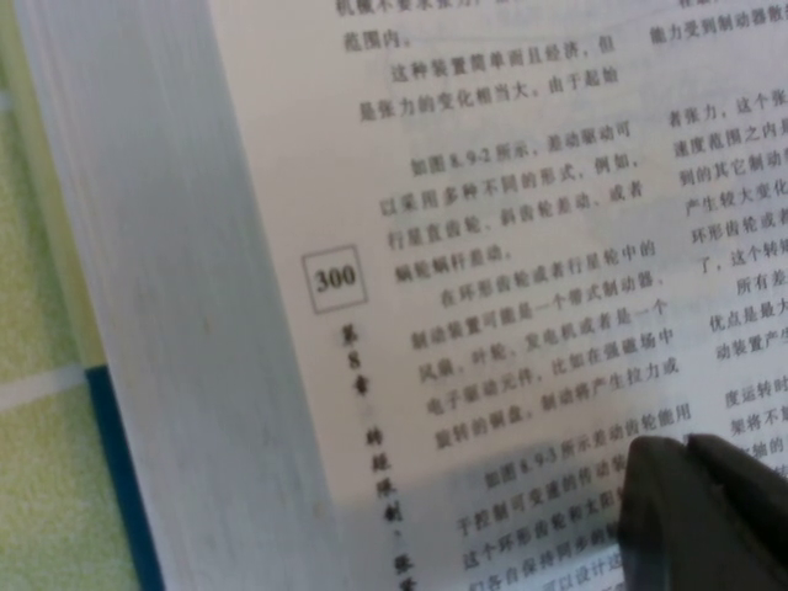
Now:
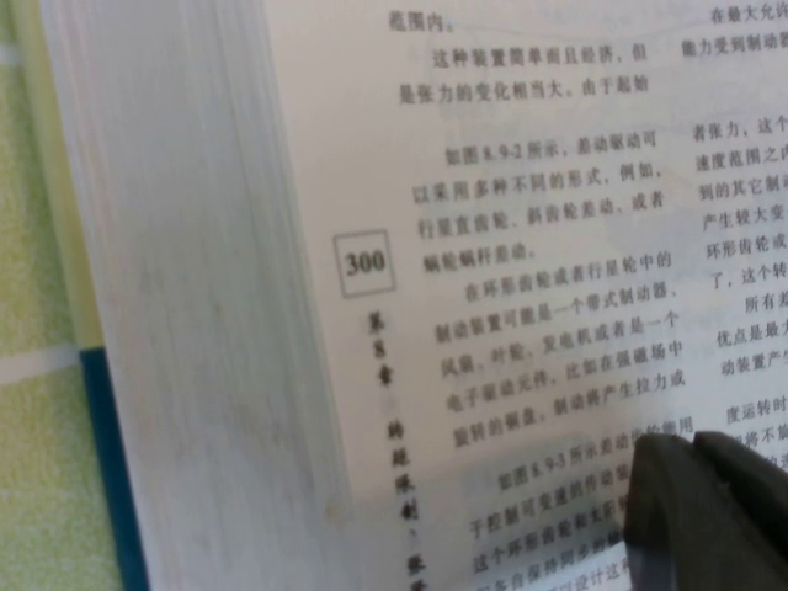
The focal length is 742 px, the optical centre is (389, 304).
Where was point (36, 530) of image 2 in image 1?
[56, 538]
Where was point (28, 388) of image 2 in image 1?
[40, 407]
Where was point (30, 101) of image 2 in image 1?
[23, 141]
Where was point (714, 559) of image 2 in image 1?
on the gripper
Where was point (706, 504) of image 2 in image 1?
on the gripper
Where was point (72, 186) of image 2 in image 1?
[67, 217]
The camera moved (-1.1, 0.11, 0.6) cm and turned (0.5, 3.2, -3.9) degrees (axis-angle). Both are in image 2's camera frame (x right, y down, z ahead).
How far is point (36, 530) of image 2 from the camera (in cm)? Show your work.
In image 1: (56, 538)
Lens distortion: small
Corrected for the turn = (56, 538) rotated by (-0.5, -3.2, 3.9) degrees = (-12, 526)
Disparity in x = -12 - 36 = -48 px
Pixels from centre = -12 - 389 = -401 px
Depth = (focal length × move right - pixels from centre × move ahead) / disparity = (742 × (-1.1) - (-401) × 0.6) / (-48) = (-816.2 - (-240.6)) / (-48) = -575.6 / (-48) = 12.0 cm
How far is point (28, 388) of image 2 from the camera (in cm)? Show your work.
In image 1: (40, 407)
Lens distortion: small
Corrected for the turn = (40, 407) rotated by (-0.5, -3.2, 3.9) degrees = (-19, 391)
Disparity in x = -19 - 28 = -47 px
Pixels from centre = -19 - 389 = -408 px
Depth = (focal length × move right - pixels from centre × move ahead) / disparity = (742 × (-1.1) - (-408) × 0.6) / (-47) = (-816.2 - (-244.8)) / (-47) = -571.4 / (-47) = 12.2 cm
